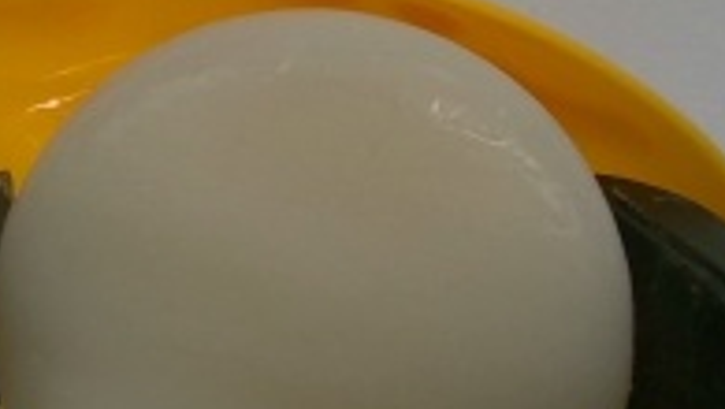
Q: Estimate the camera's range to the white ball at x=310, y=310. Report lengths in centimeters. Return JSON.
A: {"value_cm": 7.9}
Q: Camera-wise, the spot at x=518, y=5 or the spot at x=146, y=321, which is closer? Return JSON.
A: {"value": "spot at x=146, y=321"}
Q: How far is the spot at x=518, y=5 from the white ball at x=310, y=310 (centimeters)? Return JSON.
A: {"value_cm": 8.4}
Q: Camera distance of the spot at x=533, y=72 (centimeters)? Return JSON.
A: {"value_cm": 10.0}
Q: Estimate how far the spot at x=146, y=321 lies from the spot at x=533, y=72 in the physical scene. Report lengths in centimeters. Return JSON.
A: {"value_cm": 5.4}
